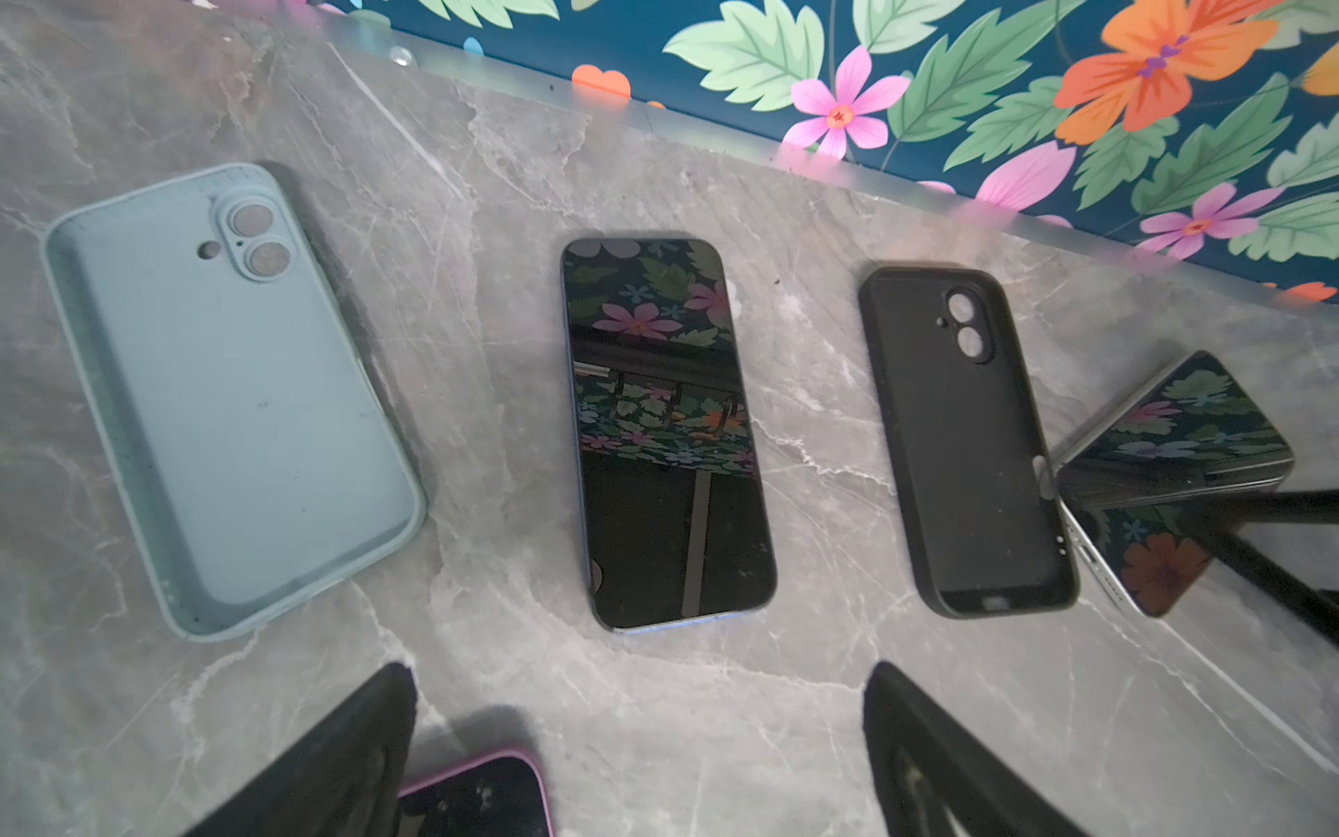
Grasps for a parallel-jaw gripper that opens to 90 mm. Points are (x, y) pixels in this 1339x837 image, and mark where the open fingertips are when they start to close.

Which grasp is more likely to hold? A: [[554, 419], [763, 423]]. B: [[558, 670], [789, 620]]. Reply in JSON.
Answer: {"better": "A", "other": "slips"}

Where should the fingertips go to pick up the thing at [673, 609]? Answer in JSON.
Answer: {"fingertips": [[551, 421], [761, 409]]}

